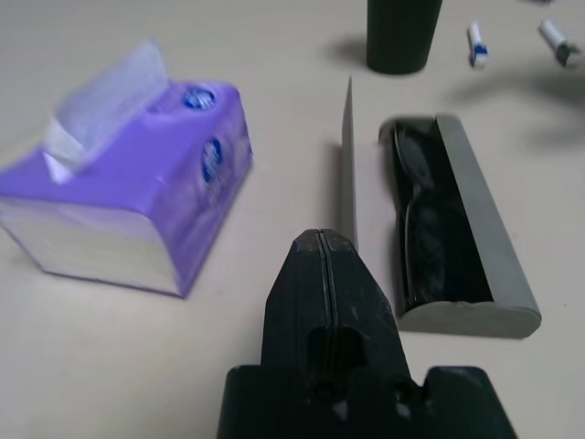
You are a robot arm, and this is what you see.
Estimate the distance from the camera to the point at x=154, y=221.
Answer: ~15.1 cm.
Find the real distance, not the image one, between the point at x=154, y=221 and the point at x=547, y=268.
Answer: ~19.3 cm.
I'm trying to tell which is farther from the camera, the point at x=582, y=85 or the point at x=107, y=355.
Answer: The point at x=582, y=85.
